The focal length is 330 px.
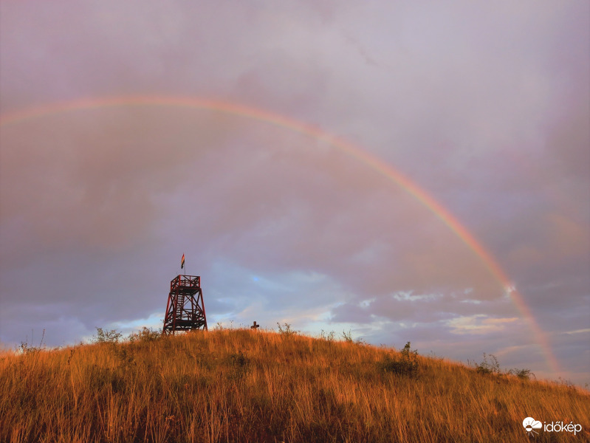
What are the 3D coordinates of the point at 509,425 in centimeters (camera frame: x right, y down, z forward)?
(379, 361, 578)

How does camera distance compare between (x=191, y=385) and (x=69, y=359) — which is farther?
(x=69, y=359)

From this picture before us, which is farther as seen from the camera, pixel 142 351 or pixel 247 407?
pixel 142 351

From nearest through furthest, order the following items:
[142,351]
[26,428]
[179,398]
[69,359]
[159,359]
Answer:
1. [26,428]
2. [179,398]
3. [69,359]
4. [159,359]
5. [142,351]

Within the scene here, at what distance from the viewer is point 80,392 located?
5.89m

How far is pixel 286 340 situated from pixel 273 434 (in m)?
11.5

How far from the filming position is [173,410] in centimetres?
525

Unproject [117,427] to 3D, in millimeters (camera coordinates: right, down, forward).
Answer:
(-2451, 2854, 4520)

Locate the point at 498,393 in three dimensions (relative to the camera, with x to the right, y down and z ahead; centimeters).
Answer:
(567, 481, 912)

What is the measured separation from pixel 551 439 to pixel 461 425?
1.47 metres

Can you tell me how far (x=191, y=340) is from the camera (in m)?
14.9

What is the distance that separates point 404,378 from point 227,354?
223 inches

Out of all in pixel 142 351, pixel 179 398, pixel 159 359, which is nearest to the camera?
pixel 179 398

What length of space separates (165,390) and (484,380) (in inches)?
442

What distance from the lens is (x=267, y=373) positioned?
759 centimetres

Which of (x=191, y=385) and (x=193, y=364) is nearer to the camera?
(x=191, y=385)

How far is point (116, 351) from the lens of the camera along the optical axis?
392 inches

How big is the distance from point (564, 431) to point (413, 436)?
3043mm

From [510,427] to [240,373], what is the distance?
5568 millimetres

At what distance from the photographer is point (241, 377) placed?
297 inches

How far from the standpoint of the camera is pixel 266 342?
15.2 m

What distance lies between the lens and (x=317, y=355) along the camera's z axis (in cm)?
1277

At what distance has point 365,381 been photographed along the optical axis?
8.82 m
